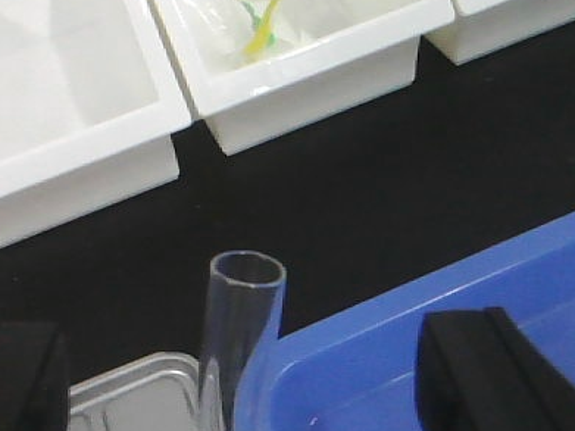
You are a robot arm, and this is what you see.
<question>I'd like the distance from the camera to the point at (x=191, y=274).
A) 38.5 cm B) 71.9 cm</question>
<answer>A) 38.5 cm</answer>
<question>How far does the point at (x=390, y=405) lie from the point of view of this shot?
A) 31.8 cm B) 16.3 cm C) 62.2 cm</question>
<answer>A) 31.8 cm</answer>
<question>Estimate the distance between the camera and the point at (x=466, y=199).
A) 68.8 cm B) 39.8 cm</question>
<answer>B) 39.8 cm</answer>
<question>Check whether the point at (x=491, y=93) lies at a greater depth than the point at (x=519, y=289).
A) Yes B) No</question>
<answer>A) Yes</answer>
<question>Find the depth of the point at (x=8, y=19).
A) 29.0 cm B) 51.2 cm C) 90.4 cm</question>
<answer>B) 51.2 cm</answer>
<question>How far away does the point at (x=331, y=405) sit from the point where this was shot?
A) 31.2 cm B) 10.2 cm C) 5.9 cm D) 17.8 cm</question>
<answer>A) 31.2 cm</answer>
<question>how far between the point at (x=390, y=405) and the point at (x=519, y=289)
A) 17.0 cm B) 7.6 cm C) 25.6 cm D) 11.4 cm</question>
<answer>B) 7.6 cm</answer>
